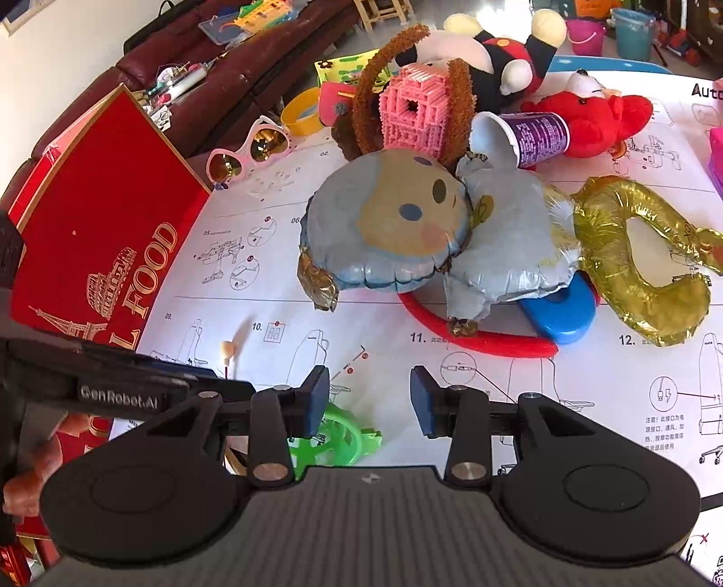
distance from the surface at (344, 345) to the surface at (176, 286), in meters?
0.236
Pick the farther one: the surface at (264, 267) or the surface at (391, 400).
surface at (264, 267)
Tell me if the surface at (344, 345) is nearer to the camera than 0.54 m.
yes
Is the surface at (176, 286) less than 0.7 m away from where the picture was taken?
yes
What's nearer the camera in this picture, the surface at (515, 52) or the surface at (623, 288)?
surface at (623, 288)
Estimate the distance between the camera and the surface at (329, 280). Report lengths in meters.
0.187
